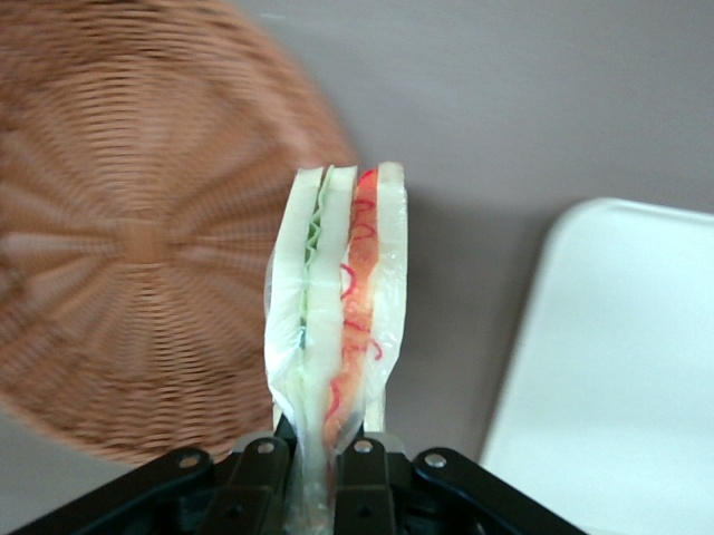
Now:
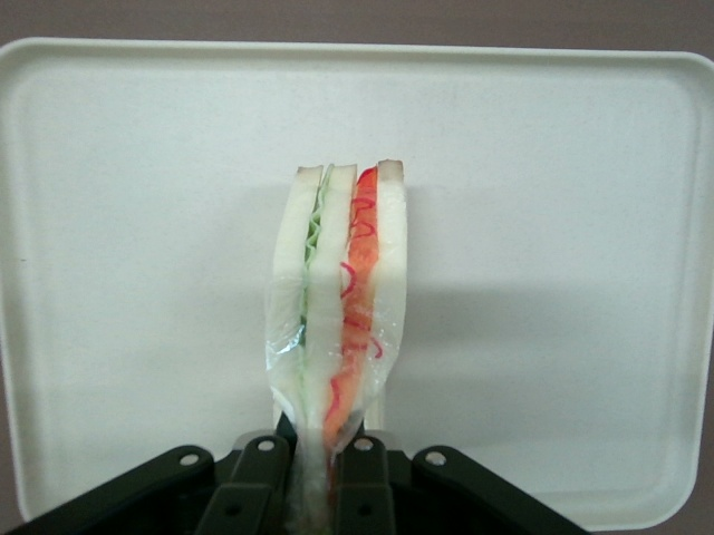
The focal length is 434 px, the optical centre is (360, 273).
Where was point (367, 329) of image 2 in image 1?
moved
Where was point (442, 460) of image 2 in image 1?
on the gripper
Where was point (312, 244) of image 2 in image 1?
moved
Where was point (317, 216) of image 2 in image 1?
moved
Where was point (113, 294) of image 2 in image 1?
[577, 375]
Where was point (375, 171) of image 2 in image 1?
moved
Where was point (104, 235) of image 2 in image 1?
[588, 334]
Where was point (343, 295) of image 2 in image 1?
moved
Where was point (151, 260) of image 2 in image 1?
[616, 358]
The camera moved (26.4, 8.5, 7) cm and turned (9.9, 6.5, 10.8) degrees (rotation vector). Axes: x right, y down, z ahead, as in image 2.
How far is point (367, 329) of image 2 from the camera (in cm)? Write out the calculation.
Match in image 1: it moved, so can't triangulate
Depth by eye: about 13.0 cm
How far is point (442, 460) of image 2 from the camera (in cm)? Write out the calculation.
Match in image 1: it moves with the camera, so can't triangulate
Depth by eye: about 10.8 cm
